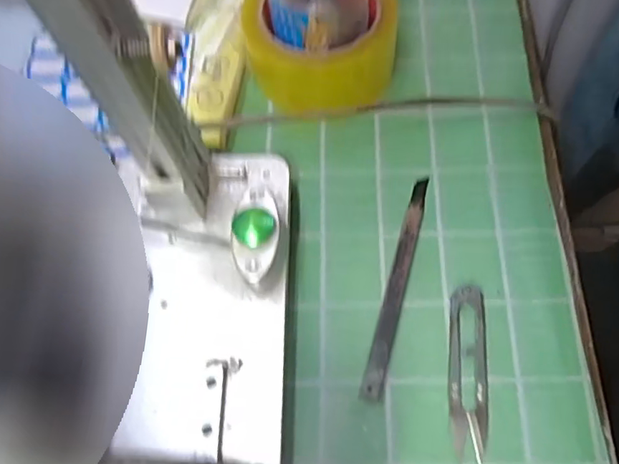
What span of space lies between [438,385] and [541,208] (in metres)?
0.140

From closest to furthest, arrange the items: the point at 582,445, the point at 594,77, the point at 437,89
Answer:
the point at 582,445, the point at 437,89, the point at 594,77

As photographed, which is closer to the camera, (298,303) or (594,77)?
(298,303)

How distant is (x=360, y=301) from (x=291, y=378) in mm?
63

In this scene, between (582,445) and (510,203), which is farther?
(510,203)

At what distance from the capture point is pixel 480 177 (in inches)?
14.27

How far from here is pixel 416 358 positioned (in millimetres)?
305

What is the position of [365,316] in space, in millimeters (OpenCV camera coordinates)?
(34, 52, 320)

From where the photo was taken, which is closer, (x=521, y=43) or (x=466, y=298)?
(x=466, y=298)

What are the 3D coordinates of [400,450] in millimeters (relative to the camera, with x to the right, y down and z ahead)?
(51, 122, 282)

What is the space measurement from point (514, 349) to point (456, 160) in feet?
0.453

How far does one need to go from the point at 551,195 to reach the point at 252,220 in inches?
7.93

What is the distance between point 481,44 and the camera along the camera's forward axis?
0.399m

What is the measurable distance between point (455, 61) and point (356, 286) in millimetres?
190

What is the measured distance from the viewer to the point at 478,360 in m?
0.300

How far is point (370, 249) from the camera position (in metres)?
0.342

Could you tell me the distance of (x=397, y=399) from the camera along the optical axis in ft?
0.967

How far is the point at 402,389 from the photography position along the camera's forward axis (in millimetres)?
297

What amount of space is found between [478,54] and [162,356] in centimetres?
29.9

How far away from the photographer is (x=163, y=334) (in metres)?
0.305

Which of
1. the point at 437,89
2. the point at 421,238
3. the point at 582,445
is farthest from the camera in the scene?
the point at 437,89

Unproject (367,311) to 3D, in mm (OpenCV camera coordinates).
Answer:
(36, 49, 322)

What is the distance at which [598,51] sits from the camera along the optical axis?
2.006ft
